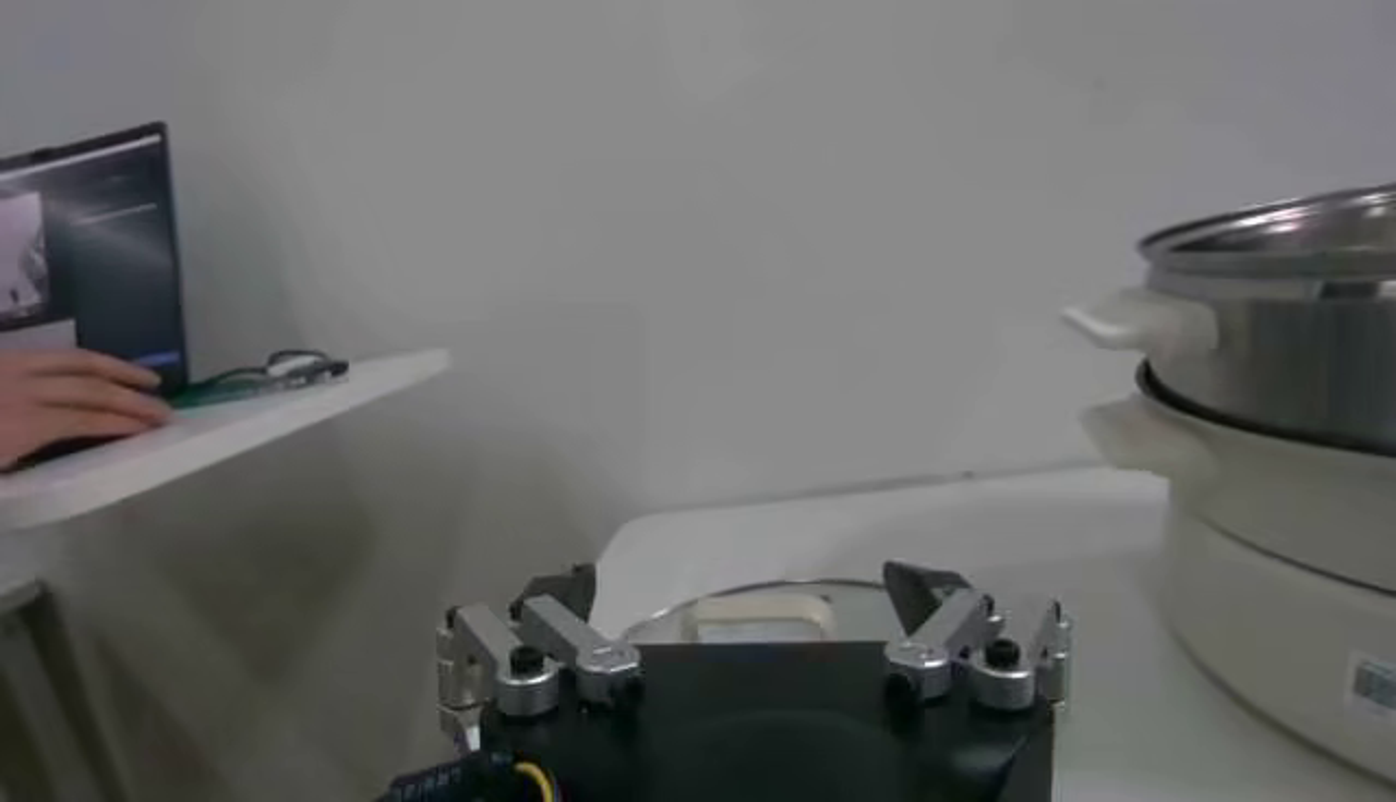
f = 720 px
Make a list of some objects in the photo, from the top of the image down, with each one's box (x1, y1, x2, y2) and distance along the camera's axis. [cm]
black laptop: [0, 124, 188, 397]; 68.5 cm
white electric steamer pot: [1064, 187, 1396, 780]; 27.9 cm

